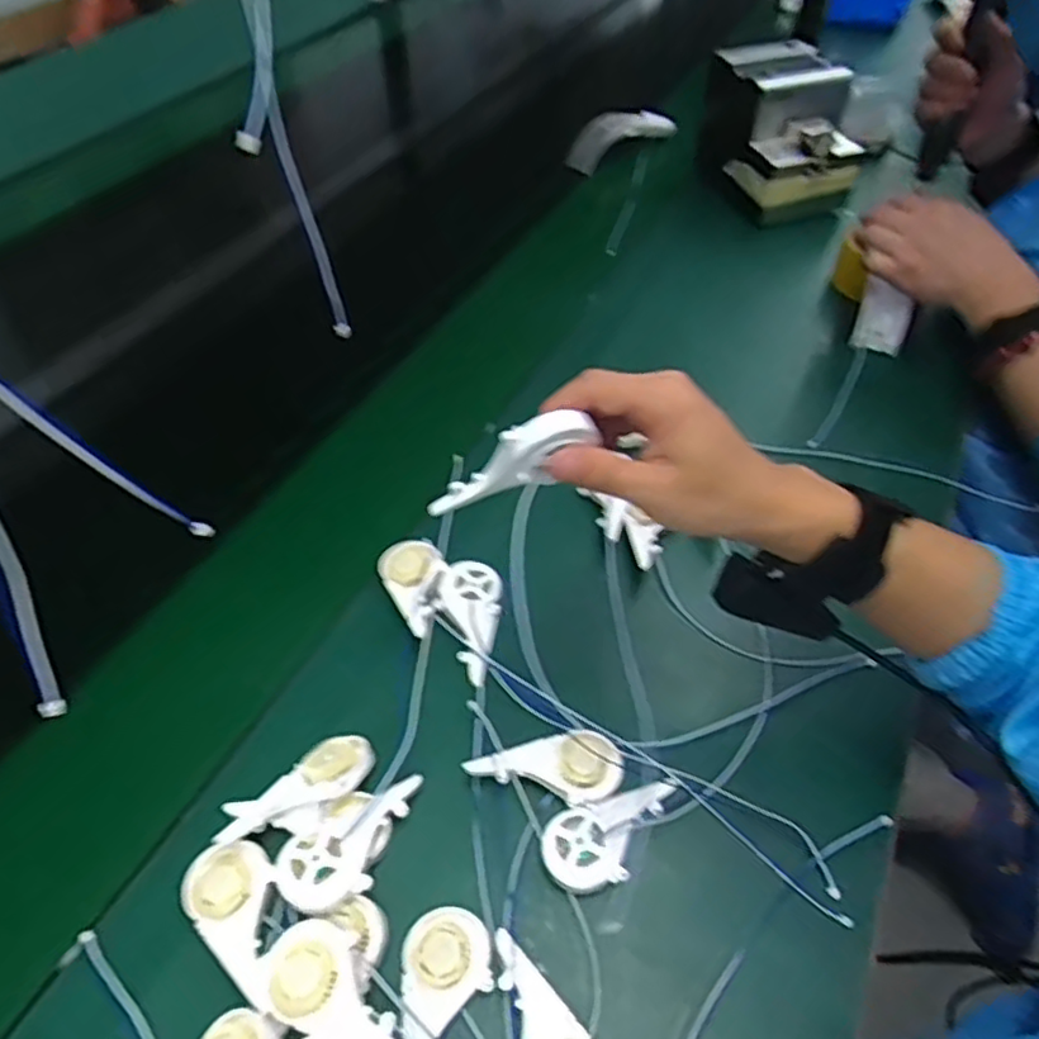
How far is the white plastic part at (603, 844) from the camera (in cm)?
44.1
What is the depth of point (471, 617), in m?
0.535
